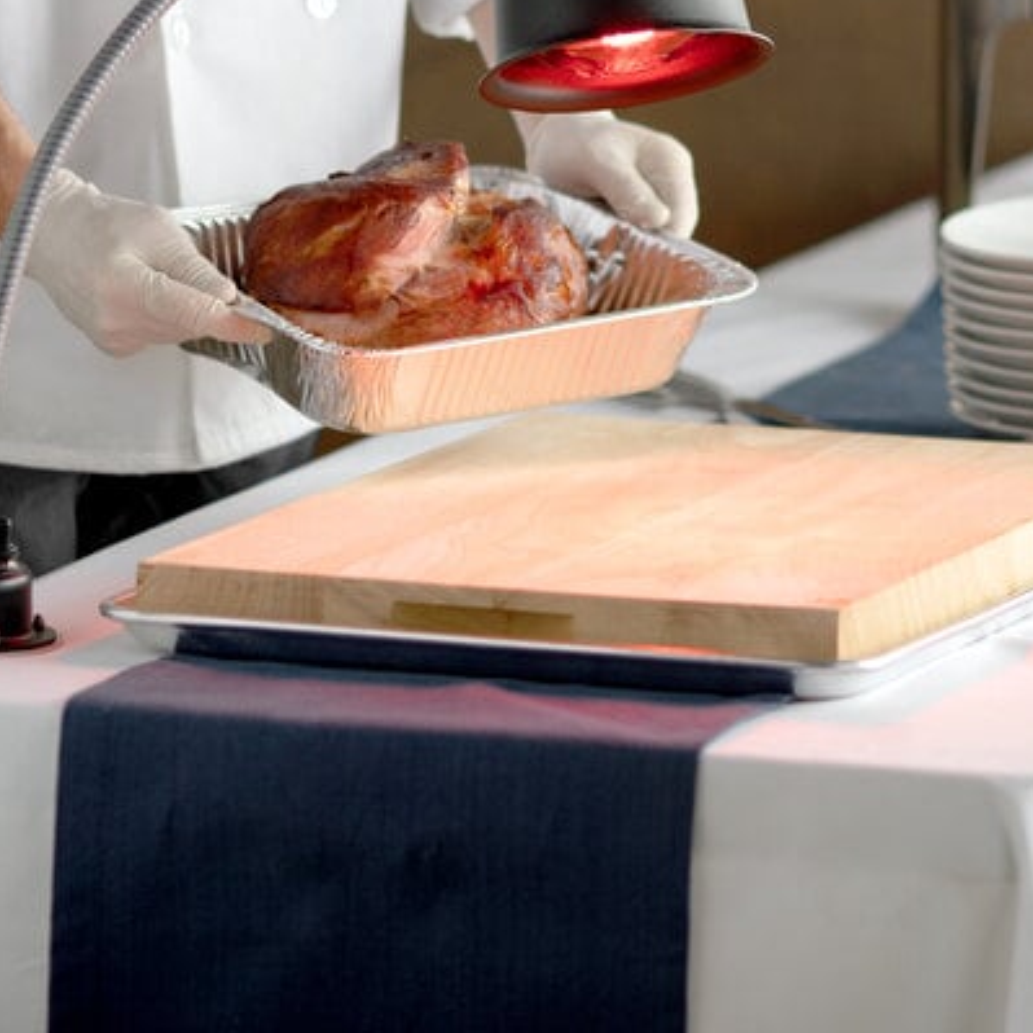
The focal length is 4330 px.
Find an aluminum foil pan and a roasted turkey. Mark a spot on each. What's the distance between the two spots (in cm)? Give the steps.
Aluminum foil pan: pixel (495, 363), depth ≈ 264.3 cm
Roasted turkey: pixel (412, 255), depth ≈ 273.0 cm
Difference across the image ≈ 8.5 cm
Depth difference = 273.0 − 264.3 = 8.7 cm
Straight-line distance = √(difference across the image² + depth difference²) = √(8.5² + 8.7²) = 12.2 cm
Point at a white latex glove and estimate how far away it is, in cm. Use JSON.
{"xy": [128, 273], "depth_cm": 262.3}
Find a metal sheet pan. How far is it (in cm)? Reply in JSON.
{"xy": [614, 658], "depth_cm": 235.5}
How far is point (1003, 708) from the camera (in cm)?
233.6
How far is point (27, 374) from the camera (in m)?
3.130
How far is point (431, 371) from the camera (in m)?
2.606
